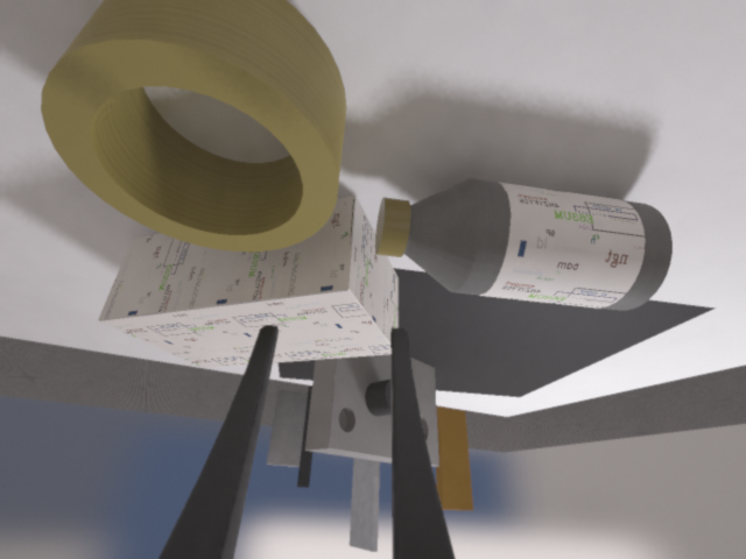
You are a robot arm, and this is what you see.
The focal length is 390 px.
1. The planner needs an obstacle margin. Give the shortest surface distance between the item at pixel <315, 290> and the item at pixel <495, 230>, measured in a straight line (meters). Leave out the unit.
0.010
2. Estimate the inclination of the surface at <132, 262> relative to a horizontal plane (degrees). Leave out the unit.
90
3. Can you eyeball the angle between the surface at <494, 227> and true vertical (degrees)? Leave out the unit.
27
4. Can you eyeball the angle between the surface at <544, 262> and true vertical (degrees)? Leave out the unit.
52
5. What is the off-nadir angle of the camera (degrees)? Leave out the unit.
60
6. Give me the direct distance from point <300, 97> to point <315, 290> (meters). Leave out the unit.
0.099
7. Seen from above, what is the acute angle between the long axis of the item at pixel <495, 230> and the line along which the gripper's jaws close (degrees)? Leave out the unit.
9
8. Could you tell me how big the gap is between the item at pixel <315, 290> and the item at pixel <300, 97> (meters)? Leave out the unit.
0.021
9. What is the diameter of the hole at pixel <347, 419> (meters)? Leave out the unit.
0.022
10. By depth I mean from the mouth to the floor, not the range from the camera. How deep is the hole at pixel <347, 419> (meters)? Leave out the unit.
0.011
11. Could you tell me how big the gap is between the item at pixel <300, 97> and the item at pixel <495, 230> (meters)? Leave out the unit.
0.027
